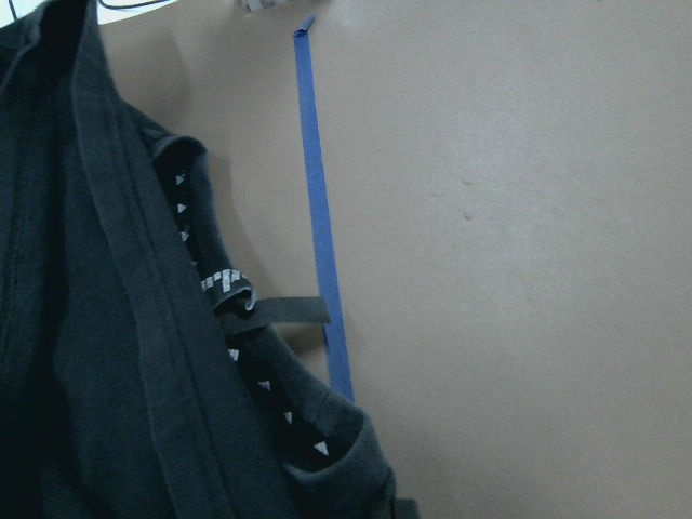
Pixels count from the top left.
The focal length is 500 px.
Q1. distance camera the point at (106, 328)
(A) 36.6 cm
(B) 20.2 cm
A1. (B) 20.2 cm

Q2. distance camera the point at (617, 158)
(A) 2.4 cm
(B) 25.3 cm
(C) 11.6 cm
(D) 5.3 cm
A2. (B) 25.3 cm

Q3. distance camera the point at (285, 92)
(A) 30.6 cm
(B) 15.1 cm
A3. (A) 30.6 cm

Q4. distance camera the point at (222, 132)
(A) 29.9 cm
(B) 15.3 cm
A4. (A) 29.9 cm

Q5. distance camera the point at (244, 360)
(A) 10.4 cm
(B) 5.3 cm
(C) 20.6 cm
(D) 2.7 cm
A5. (C) 20.6 cm

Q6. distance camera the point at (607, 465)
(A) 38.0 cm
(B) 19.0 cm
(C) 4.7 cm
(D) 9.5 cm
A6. (B) 19.0 cm

